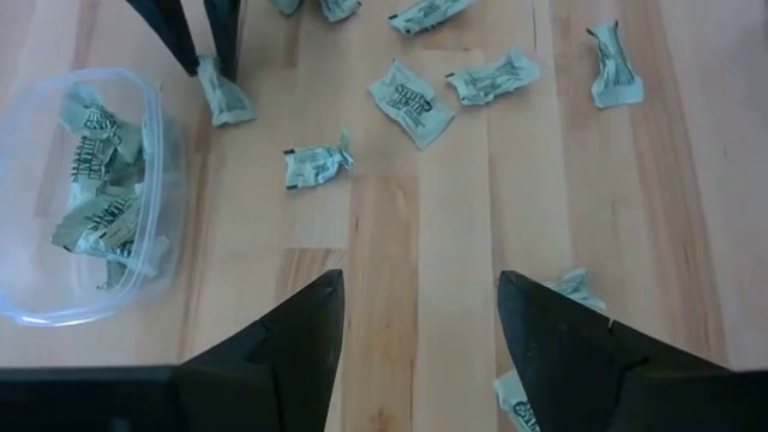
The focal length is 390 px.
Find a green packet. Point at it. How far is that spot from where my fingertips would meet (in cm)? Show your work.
Where the fingertips would meet: at (423, 287), depth ≈ 11.0 cm
Green packet: at (403, 95), depth ≈ 25.5 cm
Forward = object depth - fingertip depth = 25.5 - 11.0 = 14.5 cm
Right of the fingertips ≈ 0.1 cm
Down from the fingertips ≈ -10.1 cm
Total distance = √(forward² + right² + down²) = √(14.5² + 0.1² + (-10.1)²) = 17.7 cm
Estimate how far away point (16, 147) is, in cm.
27.5
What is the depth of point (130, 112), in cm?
27.4
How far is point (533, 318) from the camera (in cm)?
8.5
